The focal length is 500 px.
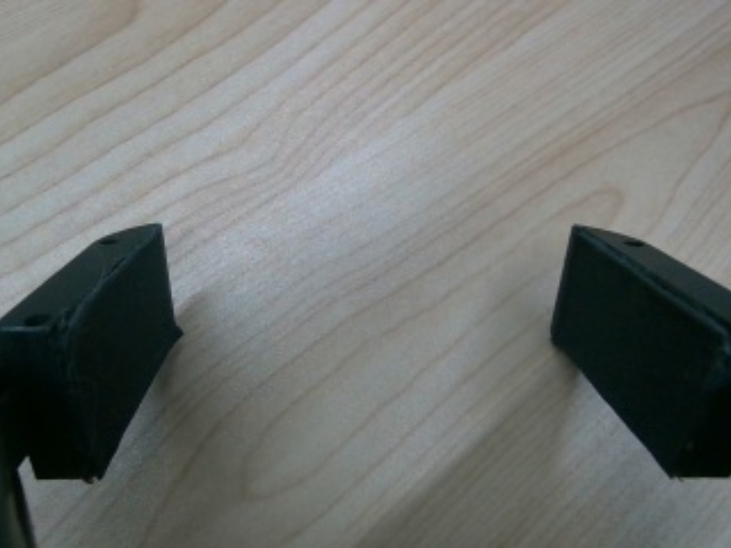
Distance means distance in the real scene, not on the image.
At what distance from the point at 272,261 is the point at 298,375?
0.088 ft

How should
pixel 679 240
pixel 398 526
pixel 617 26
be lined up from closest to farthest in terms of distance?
pixel 398 526, pixel 679 240, pixel 617 26

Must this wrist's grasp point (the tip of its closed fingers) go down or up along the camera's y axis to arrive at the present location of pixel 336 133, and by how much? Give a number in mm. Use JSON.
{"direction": "up", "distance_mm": 32}

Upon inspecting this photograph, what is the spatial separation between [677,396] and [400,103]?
94mm

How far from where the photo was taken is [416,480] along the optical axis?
0.318 feet

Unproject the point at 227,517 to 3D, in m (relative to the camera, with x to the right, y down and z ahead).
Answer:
(-0.026, 0.046, 0.092)

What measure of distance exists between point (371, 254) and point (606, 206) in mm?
59

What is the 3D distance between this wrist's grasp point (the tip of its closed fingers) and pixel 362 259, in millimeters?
6

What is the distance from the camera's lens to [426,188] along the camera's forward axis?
0.400 feet

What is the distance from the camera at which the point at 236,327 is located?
106 millimetres

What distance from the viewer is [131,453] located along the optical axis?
0.10 m

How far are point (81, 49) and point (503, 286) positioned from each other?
0.13 m

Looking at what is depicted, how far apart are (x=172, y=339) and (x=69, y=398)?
1.63 inches

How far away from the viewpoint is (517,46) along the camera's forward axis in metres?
0.14

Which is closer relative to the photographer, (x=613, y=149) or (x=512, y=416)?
(x=512, y=416)

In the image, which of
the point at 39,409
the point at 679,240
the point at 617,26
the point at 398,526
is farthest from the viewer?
the point at 617,26

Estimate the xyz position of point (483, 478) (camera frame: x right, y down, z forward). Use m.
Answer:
(0.023, 0.040, 0.098)

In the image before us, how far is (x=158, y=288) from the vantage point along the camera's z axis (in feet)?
0.28

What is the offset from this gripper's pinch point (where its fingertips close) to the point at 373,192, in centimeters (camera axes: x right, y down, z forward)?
(0.4, -1.5, 1.3)

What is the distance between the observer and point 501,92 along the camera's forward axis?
5.33 inches

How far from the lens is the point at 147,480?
0.307 feet

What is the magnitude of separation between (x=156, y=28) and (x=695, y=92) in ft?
0.49

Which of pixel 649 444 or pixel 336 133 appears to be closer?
pixel 649 444

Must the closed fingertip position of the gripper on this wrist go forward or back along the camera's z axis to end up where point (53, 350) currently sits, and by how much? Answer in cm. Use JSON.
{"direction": "back", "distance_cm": 5.2}

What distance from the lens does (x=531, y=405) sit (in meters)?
0.10

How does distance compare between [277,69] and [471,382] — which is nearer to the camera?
[471,382]

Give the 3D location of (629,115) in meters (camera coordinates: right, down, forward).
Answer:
(0.069, -0.042, 0.135)
